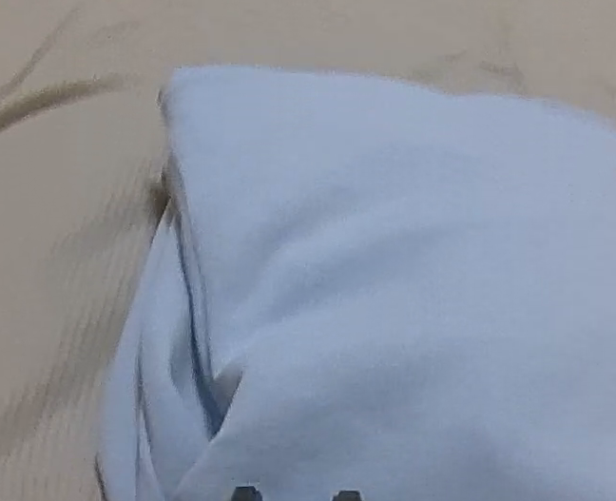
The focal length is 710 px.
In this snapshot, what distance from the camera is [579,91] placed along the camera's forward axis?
0.458 metres

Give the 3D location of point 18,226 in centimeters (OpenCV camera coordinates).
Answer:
(-12.7, -1.3, 29.5)

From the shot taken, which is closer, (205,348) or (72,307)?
(205,348)

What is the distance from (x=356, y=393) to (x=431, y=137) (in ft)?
0.440

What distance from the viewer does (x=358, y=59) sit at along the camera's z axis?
1.464 feet

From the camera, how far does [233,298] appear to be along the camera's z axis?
0.691ft

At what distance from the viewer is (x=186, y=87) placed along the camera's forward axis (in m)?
0.297

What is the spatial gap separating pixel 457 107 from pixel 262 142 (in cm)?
9.3

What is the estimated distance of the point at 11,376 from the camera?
0.235m

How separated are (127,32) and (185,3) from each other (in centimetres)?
6.1

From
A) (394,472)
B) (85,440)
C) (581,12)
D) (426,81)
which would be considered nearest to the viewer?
(394,472)

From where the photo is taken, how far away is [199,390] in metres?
0.204

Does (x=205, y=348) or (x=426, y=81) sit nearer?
(x=205, y=348)

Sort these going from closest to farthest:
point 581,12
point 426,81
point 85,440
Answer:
point 85,440 < point 426,81 < point 581,12

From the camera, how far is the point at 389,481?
0.563 ft

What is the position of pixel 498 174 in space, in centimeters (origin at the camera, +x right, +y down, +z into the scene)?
(7.3, -3.1, 26.7)

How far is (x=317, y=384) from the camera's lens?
18.3 cm

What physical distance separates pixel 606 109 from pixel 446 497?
0.360m

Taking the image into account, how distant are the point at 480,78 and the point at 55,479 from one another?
362 mm

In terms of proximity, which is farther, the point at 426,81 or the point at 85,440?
the point at 426,81

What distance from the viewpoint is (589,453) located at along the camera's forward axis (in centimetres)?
17.6

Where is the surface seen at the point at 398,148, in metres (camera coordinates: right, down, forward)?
(0.035, -0.040, 0.270)

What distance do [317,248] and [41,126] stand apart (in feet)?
0.681
